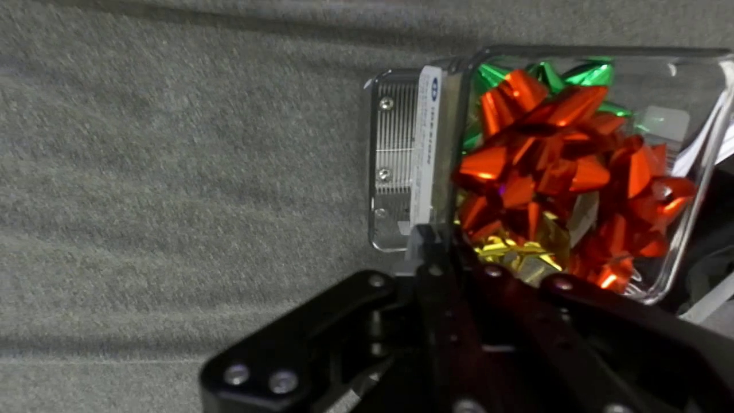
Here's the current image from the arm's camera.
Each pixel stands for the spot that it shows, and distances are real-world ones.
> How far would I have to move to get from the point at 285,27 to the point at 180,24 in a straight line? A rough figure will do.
6 cm.
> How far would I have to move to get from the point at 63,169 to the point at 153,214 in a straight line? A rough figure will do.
6 cm.
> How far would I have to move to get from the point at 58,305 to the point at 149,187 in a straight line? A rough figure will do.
12 cm.
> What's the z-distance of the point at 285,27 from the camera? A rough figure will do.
27 cm.
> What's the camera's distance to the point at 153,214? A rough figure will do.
30 cm.
